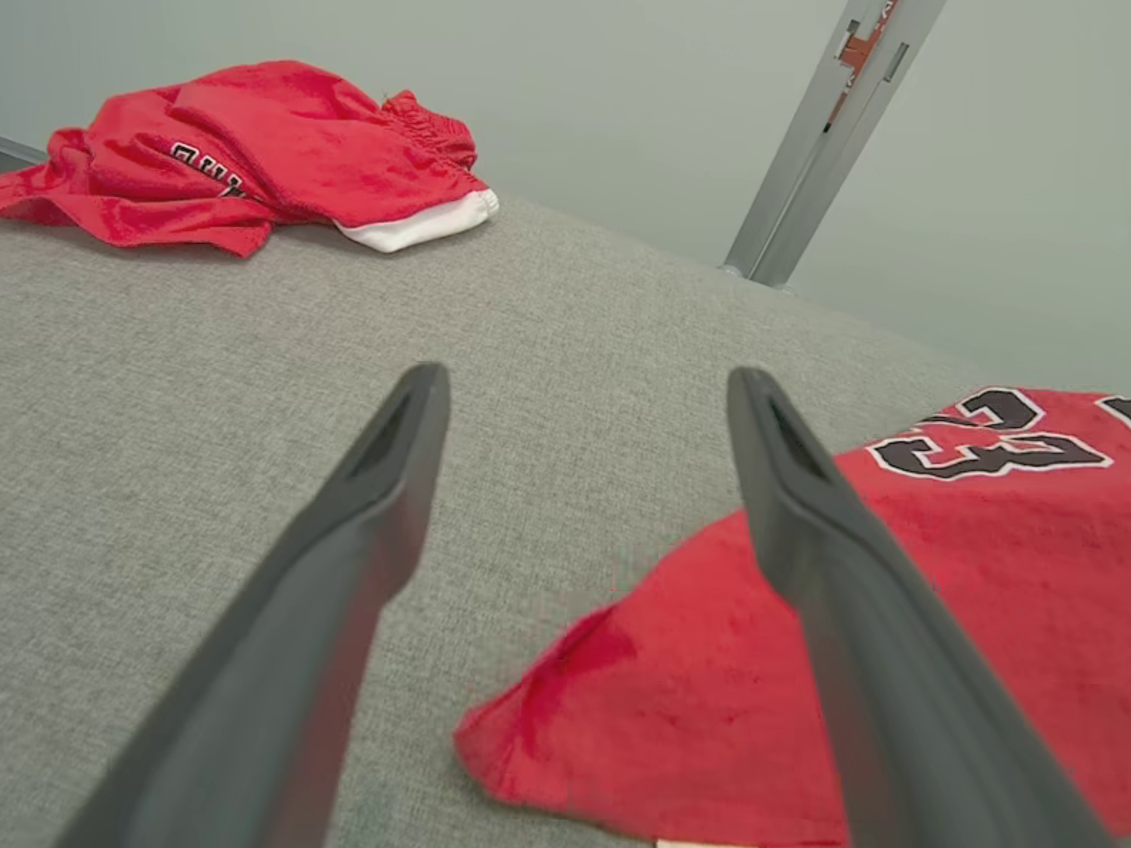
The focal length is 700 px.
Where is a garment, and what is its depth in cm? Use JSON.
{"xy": [259, 147], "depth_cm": 31.5}
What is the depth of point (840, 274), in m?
0.744
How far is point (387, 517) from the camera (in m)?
0.079
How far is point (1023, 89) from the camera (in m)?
0.619
